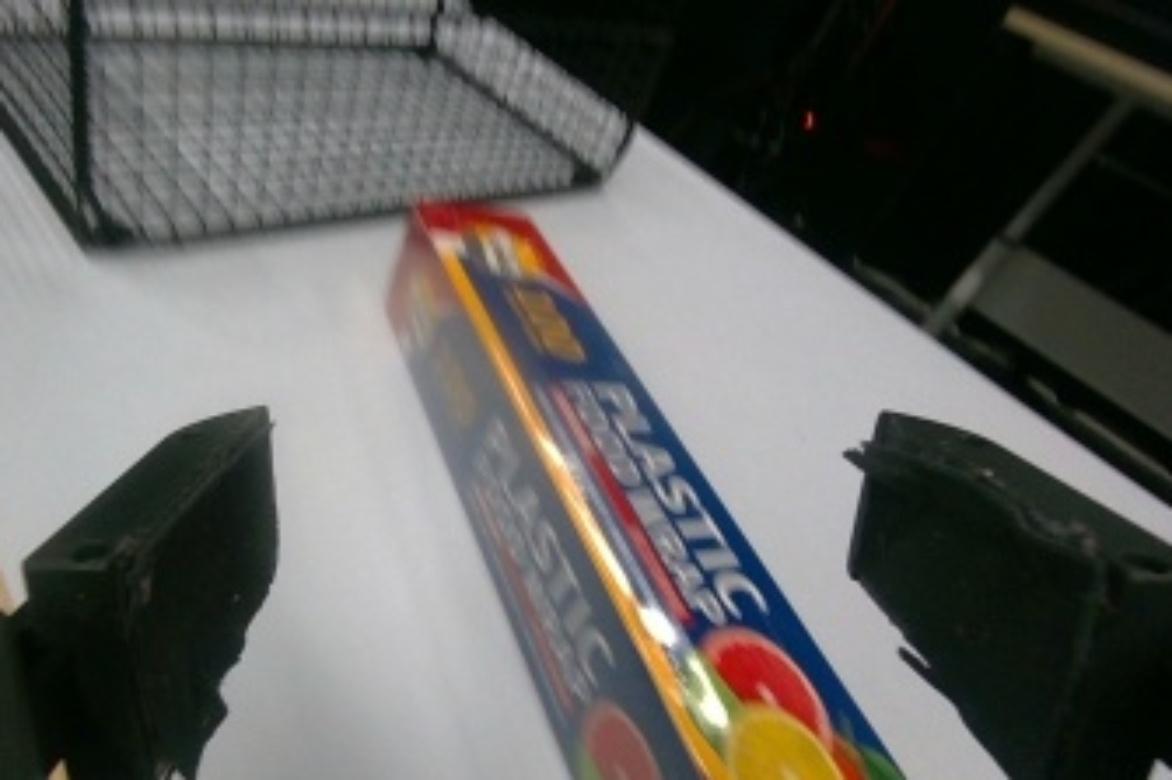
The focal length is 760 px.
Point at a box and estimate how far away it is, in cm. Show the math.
Pixel: (589, 508)
Edges: (515, 635), (718, 499)
Apparent size = sqrt((718 - 515)**2 + (635 - 499)**2) = 244 px
Physical size ~ 7.3 cm
Depth = focal length * physical size / apparent size = 760 * 7.3 / 244 = 22.7 cm
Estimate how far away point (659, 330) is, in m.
0.388
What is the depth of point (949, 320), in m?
1.669
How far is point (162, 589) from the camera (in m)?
0.069
